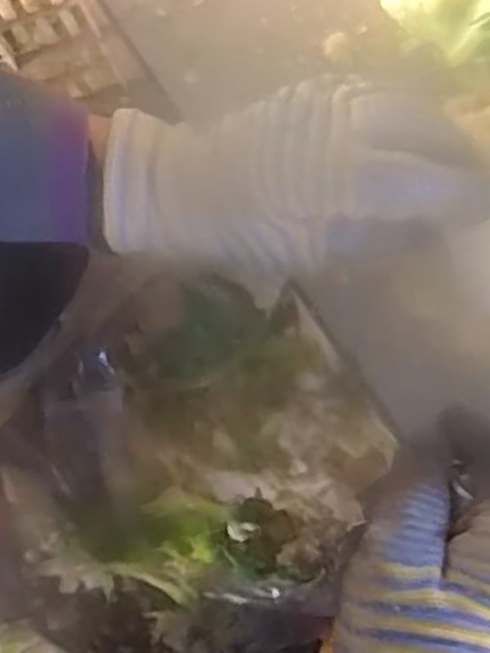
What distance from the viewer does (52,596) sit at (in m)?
0.645

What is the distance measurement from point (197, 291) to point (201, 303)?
11mm

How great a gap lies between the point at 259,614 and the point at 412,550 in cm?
41.2

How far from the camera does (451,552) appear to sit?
0.231 metres

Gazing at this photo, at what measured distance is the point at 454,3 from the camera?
0.284 m

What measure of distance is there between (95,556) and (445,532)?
1.429 ft

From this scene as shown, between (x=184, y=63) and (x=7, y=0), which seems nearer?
(x=184, y=63)

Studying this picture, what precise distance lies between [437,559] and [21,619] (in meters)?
0.505

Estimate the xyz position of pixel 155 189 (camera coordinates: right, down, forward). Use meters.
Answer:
(-0.034, -0.052, 0.281)

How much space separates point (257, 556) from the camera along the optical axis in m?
0.591

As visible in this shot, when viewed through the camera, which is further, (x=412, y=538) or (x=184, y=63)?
(x=184, y=63)

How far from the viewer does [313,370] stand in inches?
23.78

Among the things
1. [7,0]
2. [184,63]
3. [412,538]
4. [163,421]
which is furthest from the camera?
[163,421]

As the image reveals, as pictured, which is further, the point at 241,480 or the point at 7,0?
the point at 241,480

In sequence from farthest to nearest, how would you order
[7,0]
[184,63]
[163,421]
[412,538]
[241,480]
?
1. [163,421]
2. [241,480]
3. [7,0]
4. [184,63]
5. [412,538]

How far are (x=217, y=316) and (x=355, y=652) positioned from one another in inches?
15.81

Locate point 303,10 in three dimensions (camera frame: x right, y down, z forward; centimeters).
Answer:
(3.0, -16.4, 37.1)

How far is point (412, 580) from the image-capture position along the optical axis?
0.232m

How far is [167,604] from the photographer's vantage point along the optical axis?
0.625 meters

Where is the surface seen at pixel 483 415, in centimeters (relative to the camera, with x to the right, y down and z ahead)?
(8.6, 3.2, 25.9)

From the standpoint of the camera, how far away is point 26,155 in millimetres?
274

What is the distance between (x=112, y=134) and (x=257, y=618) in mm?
456

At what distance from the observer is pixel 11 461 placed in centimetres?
65.7
